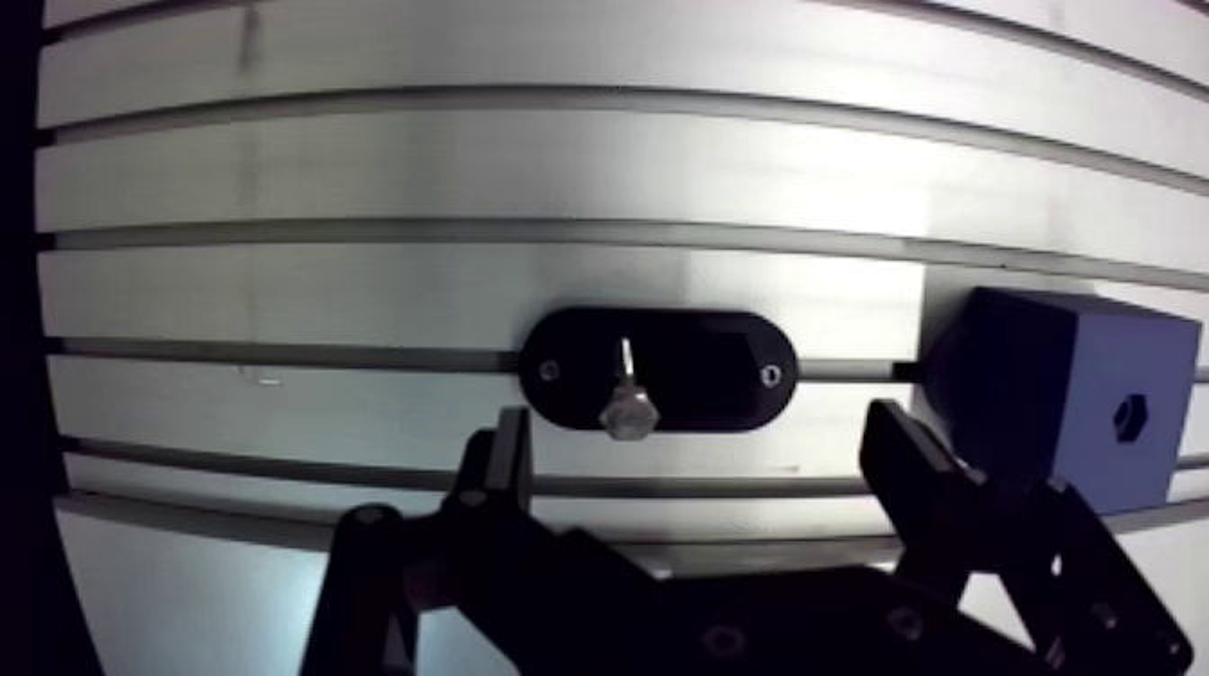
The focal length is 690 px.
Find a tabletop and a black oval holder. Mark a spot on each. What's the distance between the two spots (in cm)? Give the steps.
Tabletop: pixel (360, 178), depth ≈ 24.7 cm
Black oval holder: pixel (720, 369), depth ≈ 24.5 cm
Difference in the image plane ≈ 15.1 cm
Depth difference = 24.7 − 24.5 = 0.2 cm
Straight-line distance = √(difference in the image plane² + depth difference²) = √(15.1² + 0.2²) = 15.1 cm
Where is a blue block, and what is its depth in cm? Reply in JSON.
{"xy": [1062, 405], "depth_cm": 19.1}
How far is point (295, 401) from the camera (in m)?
0.26
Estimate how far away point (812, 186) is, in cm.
24.6
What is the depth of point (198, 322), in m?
0.26
